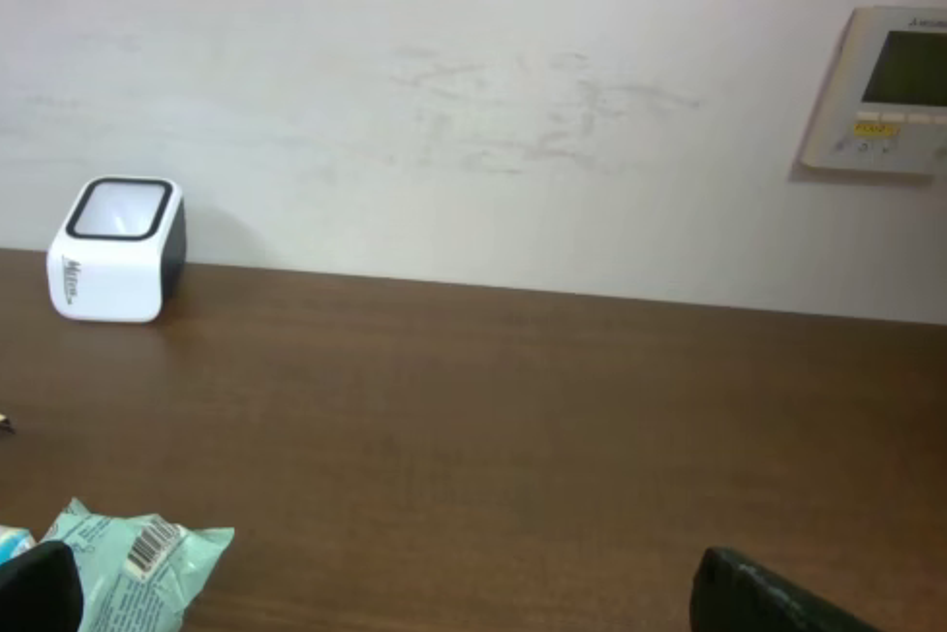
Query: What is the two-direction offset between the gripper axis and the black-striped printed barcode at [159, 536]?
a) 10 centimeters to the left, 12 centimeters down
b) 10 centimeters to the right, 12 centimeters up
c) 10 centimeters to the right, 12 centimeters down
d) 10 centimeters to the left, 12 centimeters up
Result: a)
